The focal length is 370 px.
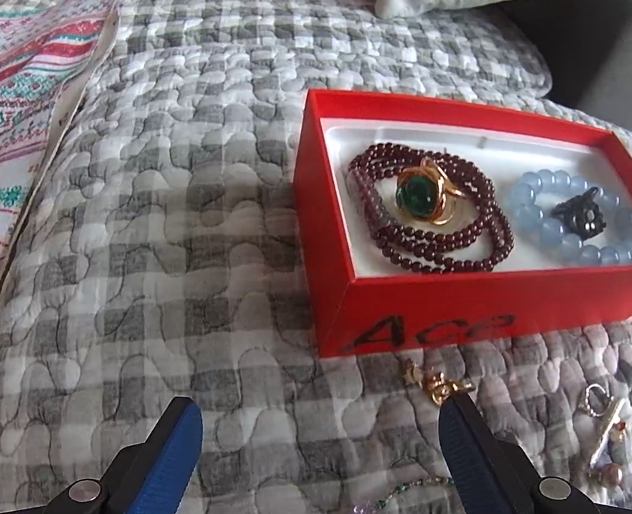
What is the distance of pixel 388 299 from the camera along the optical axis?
0.434ft

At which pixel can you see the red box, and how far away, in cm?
(441, 310), 14.6 cm

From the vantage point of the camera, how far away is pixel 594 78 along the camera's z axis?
0.344m

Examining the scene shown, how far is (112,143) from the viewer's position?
218 millimetres

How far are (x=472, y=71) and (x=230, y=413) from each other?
35.9 centimetres

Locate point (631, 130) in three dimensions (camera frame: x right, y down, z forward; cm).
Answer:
(34.9, -14.7, 37.9)

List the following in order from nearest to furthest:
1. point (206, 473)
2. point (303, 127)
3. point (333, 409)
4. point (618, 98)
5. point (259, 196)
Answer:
point (206, 473) < point (333, 409) < point (303, 127) < point (259, 196) < point (618, 98)

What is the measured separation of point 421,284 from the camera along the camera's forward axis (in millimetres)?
127

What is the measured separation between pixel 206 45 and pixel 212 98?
0.112 meters

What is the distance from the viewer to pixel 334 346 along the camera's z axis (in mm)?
160

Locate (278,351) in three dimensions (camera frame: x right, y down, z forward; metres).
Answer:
(-0.014, 0.036, 0.165)

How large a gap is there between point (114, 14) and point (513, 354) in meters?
0.411

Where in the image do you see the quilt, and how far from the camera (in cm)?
[157, 251], 18.2 cm

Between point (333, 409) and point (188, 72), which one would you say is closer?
point (333, 409)

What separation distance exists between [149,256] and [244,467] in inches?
3.82

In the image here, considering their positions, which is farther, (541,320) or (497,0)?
(497,0)

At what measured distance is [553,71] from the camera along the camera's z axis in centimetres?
39.2

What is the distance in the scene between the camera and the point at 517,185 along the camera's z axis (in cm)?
18.0

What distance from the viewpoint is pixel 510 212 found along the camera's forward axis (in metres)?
0.176
